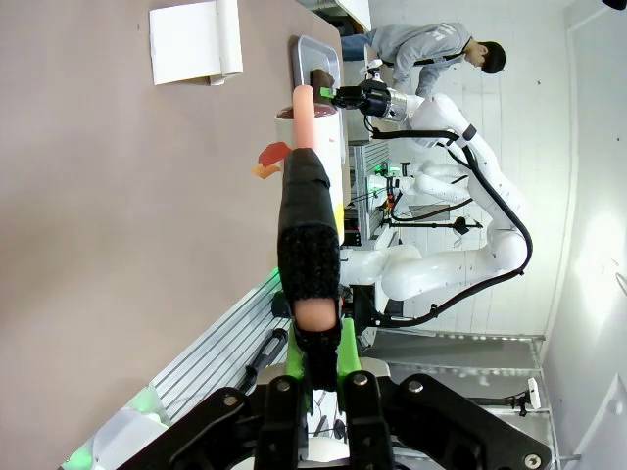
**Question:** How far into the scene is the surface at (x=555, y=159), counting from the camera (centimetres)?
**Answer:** About 321.0 cm.

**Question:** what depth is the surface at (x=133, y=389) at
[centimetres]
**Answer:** About 36.7 cm.

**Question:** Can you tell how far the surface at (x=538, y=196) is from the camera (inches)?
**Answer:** About 135.0 in.

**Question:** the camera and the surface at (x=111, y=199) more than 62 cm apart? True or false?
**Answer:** False.

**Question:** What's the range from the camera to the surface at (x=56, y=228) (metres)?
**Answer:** About 0.268 m.

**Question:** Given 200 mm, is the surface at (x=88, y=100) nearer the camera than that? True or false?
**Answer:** False.

